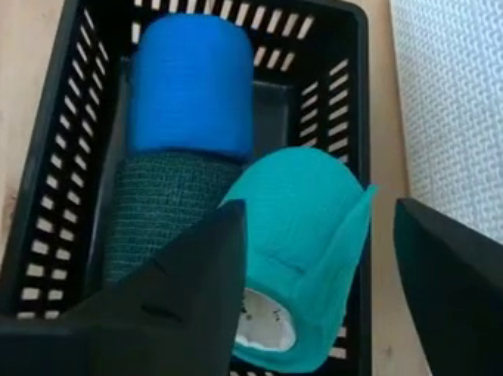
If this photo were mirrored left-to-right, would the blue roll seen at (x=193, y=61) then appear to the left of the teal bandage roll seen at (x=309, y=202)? no
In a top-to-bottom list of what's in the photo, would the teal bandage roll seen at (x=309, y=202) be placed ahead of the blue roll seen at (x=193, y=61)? no
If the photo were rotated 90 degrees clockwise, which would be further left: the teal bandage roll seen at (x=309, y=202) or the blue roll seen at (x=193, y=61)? the teal bandage roll
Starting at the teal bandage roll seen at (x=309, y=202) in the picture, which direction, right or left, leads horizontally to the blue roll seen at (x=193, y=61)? left
